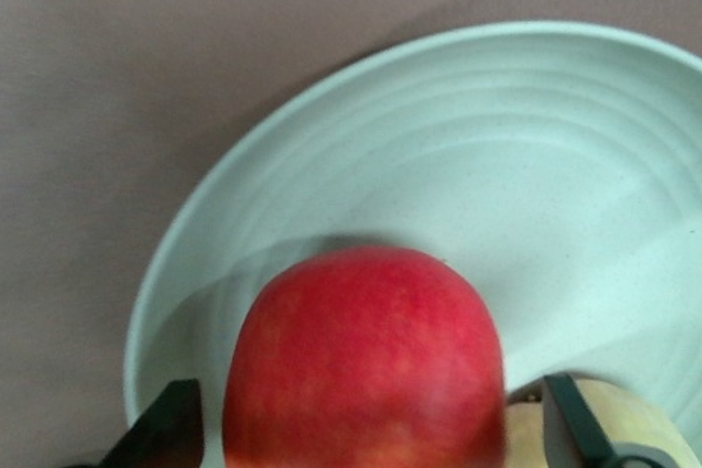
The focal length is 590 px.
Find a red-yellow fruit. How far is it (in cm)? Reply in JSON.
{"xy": [363, 392], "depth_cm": 11.7}
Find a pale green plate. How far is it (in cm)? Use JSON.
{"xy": [654, 190], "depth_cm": 18.8}
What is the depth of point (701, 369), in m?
0.218
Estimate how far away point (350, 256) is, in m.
0.140
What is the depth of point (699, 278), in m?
0.204
